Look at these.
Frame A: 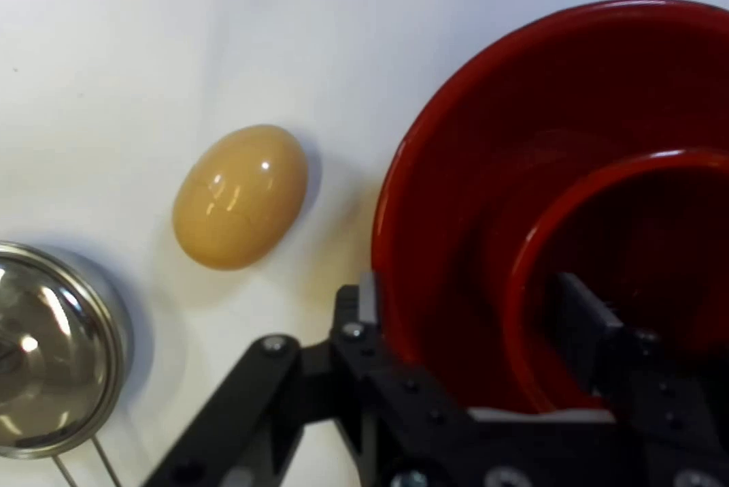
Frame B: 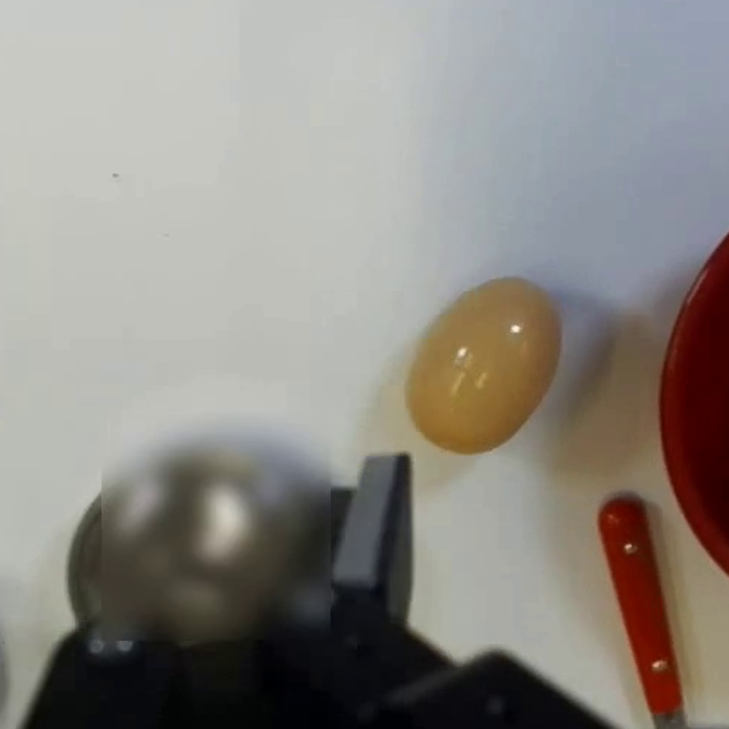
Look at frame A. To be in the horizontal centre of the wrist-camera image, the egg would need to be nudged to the right.
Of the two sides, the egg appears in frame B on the right.
